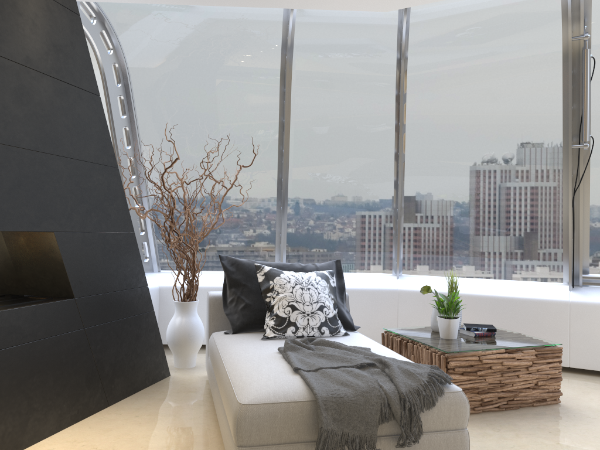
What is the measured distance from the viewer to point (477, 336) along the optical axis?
3.88m

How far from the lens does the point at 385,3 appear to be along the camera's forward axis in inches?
153

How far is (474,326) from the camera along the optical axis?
3.99 m

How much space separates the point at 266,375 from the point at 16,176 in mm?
1651

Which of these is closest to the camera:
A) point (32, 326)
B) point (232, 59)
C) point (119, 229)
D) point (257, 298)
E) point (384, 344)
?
point (32, 326)

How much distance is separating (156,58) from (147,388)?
3055 millimetres

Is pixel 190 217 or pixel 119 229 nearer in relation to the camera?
pixel 119 229

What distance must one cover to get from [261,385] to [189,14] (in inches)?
141

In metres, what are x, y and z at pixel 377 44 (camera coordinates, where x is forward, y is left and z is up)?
(5.00, -0.75, 1.73)

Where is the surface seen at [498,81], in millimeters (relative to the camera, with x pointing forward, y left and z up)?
(4801, -1838, 1324)

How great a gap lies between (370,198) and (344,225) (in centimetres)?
40

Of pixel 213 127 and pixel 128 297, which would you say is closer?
pixel 128 297

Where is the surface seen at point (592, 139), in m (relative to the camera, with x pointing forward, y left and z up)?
(4.57, -2.57, 0.75)

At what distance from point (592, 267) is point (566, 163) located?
1.02 metres

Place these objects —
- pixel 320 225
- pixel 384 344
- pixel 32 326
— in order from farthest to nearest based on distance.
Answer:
pixel 320 225 → pixel 384 344 → pixel 32 326

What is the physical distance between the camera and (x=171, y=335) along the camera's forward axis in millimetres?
4390

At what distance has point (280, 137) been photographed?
5293mm

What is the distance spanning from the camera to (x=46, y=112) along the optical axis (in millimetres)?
2887

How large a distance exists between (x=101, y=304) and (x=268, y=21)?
2.95 metres

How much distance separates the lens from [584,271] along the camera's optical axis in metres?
4.84

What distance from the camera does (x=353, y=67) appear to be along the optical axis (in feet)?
16.9

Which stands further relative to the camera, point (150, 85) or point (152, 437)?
point (150, 85)

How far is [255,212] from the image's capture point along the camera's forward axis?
553 centimetres
